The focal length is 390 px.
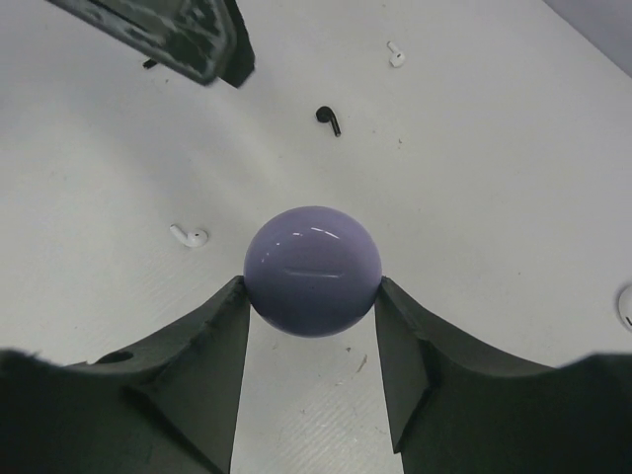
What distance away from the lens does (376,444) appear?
301mm

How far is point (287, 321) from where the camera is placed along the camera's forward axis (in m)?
0.133

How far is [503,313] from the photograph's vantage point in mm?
347

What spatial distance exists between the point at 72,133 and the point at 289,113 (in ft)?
0.652

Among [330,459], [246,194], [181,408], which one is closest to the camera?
[181,408]

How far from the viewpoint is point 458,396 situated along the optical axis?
6.5 cm

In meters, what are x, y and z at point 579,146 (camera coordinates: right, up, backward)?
(0.284, 0.101, -0.413)

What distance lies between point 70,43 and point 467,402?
459 mm

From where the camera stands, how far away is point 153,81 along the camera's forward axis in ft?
1.208

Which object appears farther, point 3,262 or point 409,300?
point 3,262

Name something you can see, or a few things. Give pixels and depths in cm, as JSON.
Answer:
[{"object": "black earbud", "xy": [328, 118], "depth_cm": 37.5}, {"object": "white earbud", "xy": [189, 236], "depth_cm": 32.6}, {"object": "desk", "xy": [494, 178], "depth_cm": 38.6}, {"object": "charging case", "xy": [313, 259], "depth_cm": 12.7}]

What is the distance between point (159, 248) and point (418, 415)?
0.284 m

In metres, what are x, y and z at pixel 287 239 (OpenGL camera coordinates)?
(-0.010, 0.000, -0.127)

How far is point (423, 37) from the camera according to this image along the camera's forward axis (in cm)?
42.8

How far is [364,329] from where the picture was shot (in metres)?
0.326

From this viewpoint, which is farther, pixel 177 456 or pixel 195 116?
pixel 195 116

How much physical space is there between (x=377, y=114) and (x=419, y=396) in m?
0.346

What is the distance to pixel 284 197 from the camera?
351 mm
